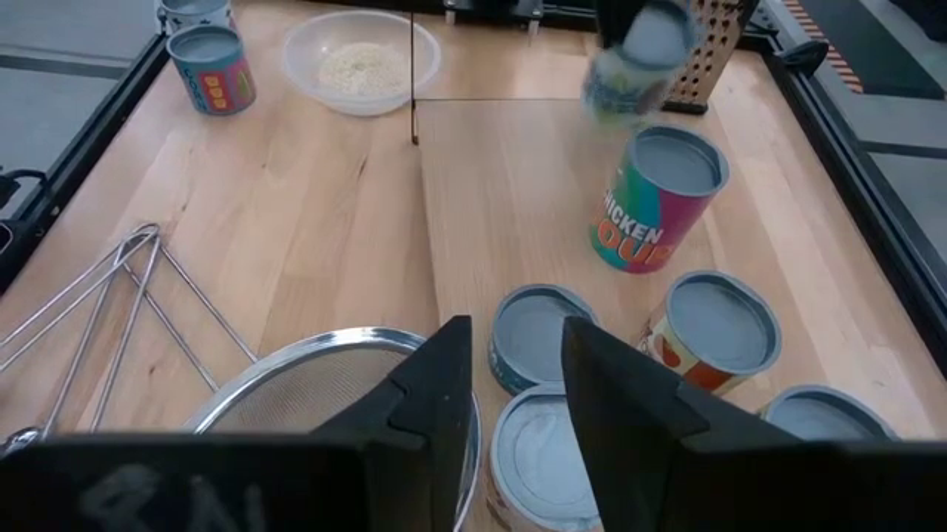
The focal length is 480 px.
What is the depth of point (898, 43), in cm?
278.1
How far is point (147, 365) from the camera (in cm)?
32.0
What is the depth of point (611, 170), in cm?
41.1
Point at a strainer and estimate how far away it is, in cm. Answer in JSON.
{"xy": [317, 376], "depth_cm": 30.7}
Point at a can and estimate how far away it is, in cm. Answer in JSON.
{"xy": [672, 175], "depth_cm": 30.8}
